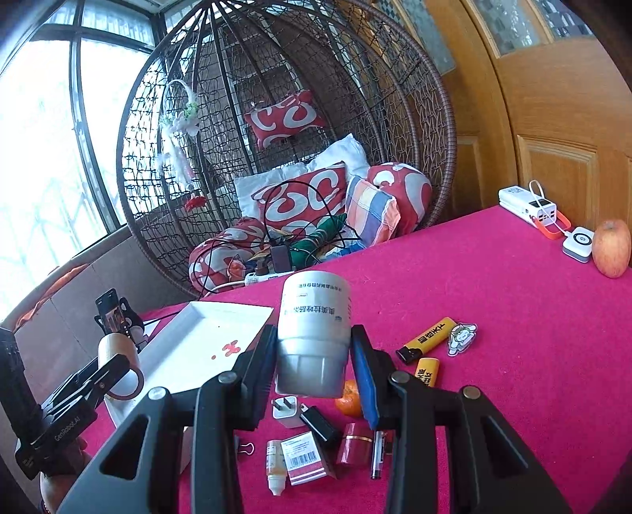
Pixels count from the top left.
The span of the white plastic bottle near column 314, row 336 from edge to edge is 1.3 in.
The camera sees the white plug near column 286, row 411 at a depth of 8.5 in.
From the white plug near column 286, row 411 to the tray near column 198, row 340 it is 11.3 in.
